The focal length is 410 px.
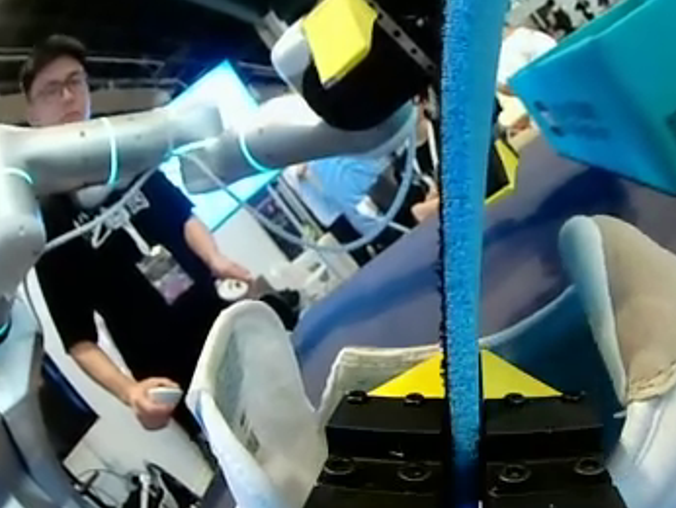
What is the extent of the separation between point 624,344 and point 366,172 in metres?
3.005

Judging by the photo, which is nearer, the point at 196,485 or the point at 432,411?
the point at 432,411

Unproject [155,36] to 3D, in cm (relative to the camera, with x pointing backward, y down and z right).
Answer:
(-538.1, -312.8, -312.9)

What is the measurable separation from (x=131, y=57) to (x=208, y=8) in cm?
143.5

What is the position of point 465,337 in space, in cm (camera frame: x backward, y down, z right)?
(-7.4, 1.6, 2.3)

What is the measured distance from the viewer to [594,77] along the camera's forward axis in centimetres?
24.3

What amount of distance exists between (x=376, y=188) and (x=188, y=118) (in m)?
2.210

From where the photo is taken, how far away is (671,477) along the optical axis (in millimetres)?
58

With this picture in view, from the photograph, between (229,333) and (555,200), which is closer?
(229,333)

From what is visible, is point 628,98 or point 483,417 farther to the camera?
point 628,98

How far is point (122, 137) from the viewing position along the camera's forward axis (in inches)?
23.93

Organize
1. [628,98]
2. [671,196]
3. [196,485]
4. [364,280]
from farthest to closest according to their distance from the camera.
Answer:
[196,485], [364,280], [671,196], [628,98]

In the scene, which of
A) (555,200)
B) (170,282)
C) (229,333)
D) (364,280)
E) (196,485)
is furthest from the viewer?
(196,485)

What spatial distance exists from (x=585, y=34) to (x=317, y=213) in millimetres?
3402

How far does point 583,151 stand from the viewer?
399 mm

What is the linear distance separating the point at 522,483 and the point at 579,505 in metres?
0.012

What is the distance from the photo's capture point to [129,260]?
35.62 inches

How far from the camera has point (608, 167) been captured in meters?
0.352

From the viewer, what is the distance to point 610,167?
34.3 cm

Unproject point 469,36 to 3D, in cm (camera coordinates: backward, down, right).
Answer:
(-5.2, -3.2, 1.8)

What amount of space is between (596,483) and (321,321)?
773 millimetres

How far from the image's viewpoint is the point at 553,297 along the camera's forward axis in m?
0.279

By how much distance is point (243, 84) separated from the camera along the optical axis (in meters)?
1.903
